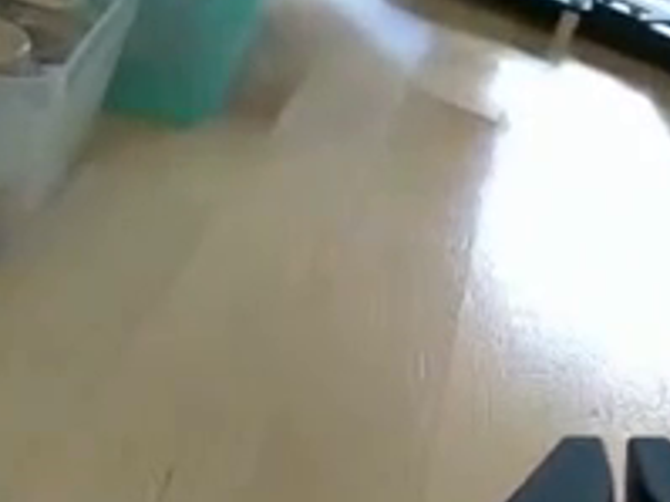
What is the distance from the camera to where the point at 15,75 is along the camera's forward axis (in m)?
0.295

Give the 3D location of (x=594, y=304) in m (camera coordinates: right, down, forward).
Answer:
(0.104, 0.021, 0.424)

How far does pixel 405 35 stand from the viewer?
602 mm

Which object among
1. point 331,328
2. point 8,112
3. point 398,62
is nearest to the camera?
point 8,112

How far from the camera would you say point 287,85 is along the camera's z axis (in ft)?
1.659

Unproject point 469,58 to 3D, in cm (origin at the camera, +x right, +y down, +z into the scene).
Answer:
(7.7, -10.6, 60.6)

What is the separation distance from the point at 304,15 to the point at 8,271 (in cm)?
28.8

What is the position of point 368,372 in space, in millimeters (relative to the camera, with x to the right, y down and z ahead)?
(12, 39, 348)

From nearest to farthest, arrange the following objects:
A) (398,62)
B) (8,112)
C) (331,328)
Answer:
(8,112) < (331,328) < (398,62)

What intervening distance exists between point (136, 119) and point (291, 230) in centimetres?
8.0

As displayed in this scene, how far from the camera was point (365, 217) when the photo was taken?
1.402 ft

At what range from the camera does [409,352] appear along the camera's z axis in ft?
1.190

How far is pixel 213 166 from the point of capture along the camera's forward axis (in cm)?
42.5

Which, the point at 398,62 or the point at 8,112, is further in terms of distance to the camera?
the point at 398,62

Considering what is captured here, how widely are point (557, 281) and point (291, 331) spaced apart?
0.424ft

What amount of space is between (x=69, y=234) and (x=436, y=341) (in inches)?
4.85

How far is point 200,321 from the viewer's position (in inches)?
13.56

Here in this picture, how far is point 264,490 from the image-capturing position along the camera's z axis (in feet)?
0.958

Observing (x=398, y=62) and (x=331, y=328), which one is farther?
(x=398, y=62)

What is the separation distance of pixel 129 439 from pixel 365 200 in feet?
0.564

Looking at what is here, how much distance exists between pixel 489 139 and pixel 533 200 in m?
0.054

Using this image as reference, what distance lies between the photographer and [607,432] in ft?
1.166
